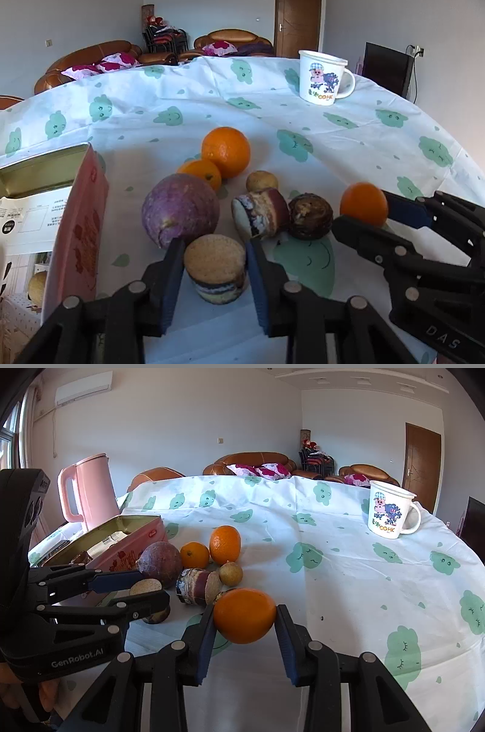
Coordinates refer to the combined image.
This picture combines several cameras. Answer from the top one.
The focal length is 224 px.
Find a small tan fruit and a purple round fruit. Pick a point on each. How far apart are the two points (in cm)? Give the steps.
Small tan fruit: pixel (261, 181), depth ≈ 17.4 cm
Purple round fruit: pixel (180, 208), depth ≈ 12.3 cm
Gap in the image plane ≈ 5.8 cm
Depth gap = 17.4 − 12.3 = 5.1 cm
Straight-line distance = √(gap in the image plane² + depth gap²) = √(5.8² + 5.1²) = 7.7 cm
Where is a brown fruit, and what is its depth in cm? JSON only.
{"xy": [310, 215], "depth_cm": 14.5}
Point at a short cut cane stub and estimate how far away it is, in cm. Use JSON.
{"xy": [215, 268], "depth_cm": 10.8}
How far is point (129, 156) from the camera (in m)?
0.240
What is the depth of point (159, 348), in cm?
9.8
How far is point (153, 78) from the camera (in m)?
0.361
